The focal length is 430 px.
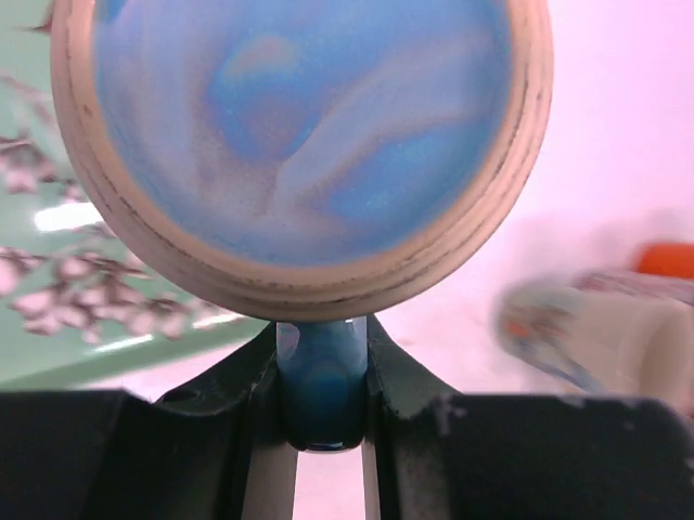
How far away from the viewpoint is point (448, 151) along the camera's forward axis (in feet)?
0.255

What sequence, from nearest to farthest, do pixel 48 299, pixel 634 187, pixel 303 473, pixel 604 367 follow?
pixel 303 473 → pixel 48 299 → pixel 604 367 → pixel 634 187

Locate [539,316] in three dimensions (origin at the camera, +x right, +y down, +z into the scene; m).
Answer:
(0.171, 0.046, 0.373)

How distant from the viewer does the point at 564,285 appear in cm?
45.1

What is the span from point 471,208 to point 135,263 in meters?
0.256

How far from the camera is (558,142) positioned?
42.3 cm

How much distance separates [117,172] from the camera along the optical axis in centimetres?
7.9

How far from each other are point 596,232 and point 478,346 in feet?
0.627

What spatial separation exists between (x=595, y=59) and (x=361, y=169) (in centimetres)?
47.4

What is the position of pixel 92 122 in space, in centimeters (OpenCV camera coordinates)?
(-4.6, -2.6, 7.8)

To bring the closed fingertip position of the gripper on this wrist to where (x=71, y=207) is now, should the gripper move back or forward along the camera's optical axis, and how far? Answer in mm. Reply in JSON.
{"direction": "forward", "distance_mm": 108}

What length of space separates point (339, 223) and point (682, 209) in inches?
24.04

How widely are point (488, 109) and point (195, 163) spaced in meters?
0.055

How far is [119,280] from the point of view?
0.901ft

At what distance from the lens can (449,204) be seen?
3.05 inches

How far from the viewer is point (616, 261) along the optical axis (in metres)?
0.481

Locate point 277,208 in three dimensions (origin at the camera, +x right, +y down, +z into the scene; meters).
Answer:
(-0.013, -0.010, 0.079)

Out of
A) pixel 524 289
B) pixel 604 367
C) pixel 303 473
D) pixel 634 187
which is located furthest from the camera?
pixel 634 187

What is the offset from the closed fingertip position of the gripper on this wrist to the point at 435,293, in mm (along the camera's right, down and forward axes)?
(86, 8, 233)

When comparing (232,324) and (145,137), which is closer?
(145,137)

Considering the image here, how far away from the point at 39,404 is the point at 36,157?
27.6 centimetres

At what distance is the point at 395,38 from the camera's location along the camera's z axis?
0.078 m

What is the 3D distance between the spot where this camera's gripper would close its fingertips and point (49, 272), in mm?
207

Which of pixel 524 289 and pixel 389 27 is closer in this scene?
pixel 389 27

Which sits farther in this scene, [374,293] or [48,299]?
[48,299]

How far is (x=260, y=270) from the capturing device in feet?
0.258

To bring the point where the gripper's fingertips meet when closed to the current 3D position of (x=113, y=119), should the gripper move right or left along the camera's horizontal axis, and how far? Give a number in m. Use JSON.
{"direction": "left", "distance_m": 0.038}
